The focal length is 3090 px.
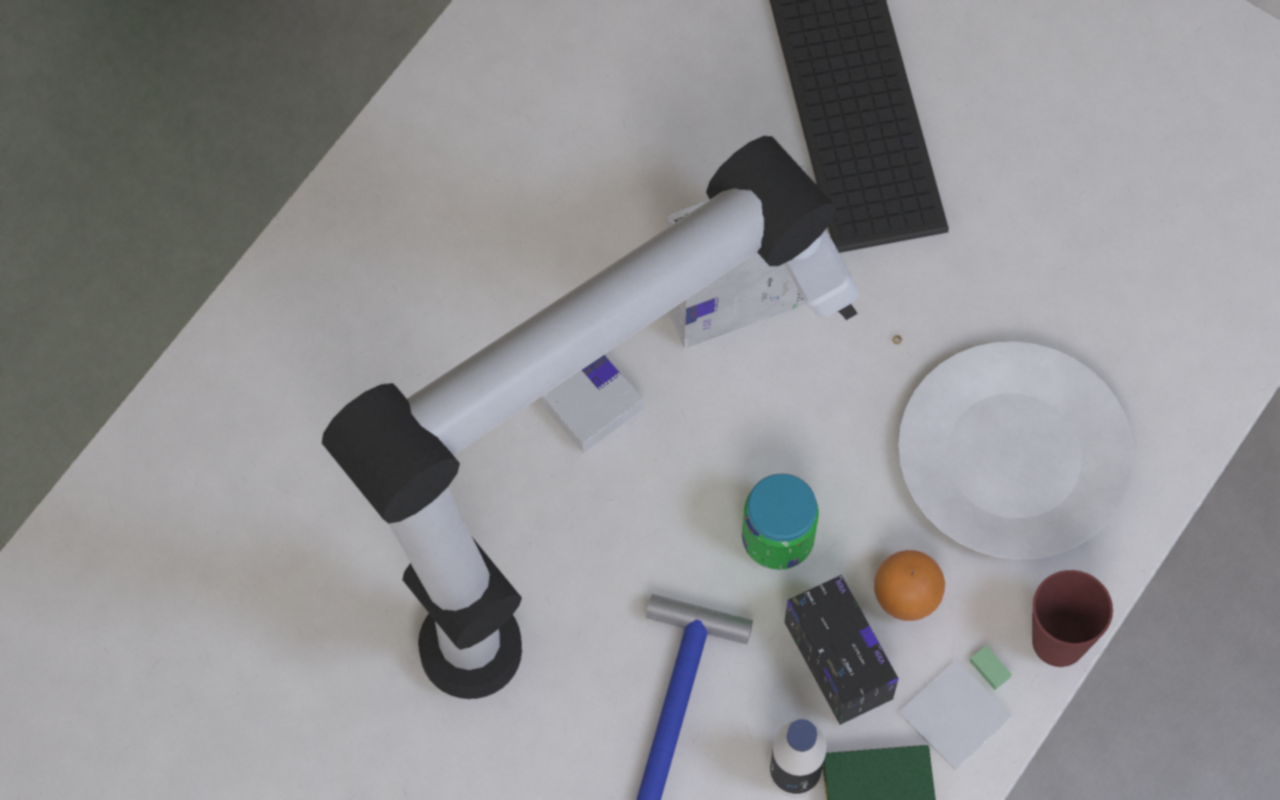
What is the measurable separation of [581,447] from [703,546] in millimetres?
170

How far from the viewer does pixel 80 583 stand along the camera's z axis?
3273mm

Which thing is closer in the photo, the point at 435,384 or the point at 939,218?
the point at 435,384

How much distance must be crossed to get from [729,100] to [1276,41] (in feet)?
2.071

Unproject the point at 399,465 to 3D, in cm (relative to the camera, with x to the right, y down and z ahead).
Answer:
(-20.2, 5.5, 260.0)

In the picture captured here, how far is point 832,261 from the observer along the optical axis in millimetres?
2934

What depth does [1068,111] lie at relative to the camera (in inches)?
137.70

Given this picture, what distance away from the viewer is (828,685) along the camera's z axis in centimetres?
318.2

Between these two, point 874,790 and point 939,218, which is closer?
point 874,790

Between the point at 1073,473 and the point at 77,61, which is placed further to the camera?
the point at 77,61

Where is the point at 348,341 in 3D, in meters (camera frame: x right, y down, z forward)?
(-0.319, -0.064, 3.383)

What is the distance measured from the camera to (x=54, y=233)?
4.246 m

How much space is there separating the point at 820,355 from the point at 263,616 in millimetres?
667

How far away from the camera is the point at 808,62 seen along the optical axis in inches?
137.84

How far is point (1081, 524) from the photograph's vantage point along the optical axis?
10.784ft

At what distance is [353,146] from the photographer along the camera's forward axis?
3.476 meters

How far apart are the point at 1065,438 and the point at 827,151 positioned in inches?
16.65
